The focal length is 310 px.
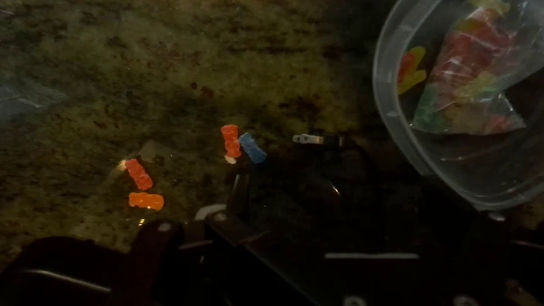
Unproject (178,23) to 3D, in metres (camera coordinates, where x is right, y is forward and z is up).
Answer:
(-0.072, 0.234, 0.098)

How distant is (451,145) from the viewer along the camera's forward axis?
260mm

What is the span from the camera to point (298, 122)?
26.9cm

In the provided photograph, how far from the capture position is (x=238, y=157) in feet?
0.880

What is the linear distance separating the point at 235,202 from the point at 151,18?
17.5 centimetres

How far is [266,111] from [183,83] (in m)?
0.071

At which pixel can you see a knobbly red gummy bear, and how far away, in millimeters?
(230, 140), 262 millimeters

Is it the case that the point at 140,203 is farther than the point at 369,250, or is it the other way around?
the point at 369,250

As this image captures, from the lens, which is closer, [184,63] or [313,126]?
[184,63]

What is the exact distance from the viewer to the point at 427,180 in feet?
0.502

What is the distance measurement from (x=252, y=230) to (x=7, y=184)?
269mm

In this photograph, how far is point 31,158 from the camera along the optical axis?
25.8 cm

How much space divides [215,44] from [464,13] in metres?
0.183

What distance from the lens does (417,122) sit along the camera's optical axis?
0.846 ft

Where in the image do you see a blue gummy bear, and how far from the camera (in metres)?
(253, 148), 0.267 metres

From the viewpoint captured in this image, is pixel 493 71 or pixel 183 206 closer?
pixel 493 71

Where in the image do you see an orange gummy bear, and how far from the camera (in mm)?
[146,201], 274 mm

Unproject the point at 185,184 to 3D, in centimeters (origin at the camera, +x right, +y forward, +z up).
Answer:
(-7.9, 27.8, -2.7)

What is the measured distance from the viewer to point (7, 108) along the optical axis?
0.798ft

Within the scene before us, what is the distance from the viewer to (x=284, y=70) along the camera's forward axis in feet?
0.831
